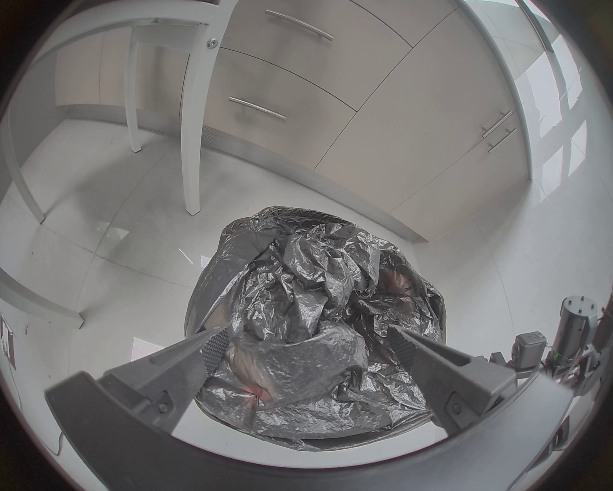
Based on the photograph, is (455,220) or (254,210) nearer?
(254,210)

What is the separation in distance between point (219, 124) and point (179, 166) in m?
0.172

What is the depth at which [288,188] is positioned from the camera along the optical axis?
0.579m

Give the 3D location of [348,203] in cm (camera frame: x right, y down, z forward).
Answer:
(18.4, -18.1, 70.1)

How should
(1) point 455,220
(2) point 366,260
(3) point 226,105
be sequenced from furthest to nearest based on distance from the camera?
(1) point 455,220, (3) point 226,105, (2) point 366,260

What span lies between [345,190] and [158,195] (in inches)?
24.61

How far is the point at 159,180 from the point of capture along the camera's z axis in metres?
0.343

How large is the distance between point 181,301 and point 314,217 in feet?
1.019

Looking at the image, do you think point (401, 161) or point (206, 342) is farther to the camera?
point (401, 161)

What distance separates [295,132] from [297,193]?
225 mm

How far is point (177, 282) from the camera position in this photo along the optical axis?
0.283m

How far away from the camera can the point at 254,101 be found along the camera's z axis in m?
0.326

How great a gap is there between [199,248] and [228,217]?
0.384 ft

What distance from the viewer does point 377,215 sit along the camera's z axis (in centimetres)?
75.3

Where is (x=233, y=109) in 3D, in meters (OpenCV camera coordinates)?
(-0.191, -0.357, 0.338)

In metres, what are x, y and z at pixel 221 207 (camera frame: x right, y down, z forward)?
(-0.229, -0.103, 0.413)

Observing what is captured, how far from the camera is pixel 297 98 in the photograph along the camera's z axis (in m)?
0.324

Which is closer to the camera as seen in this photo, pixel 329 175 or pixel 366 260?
pixel 366 260

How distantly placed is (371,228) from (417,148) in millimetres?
414

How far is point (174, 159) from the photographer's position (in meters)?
0.393

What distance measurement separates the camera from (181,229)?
33.2 cm

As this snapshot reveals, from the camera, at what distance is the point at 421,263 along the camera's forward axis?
844 mm

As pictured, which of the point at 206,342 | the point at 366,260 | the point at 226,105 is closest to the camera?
the point at 206,342
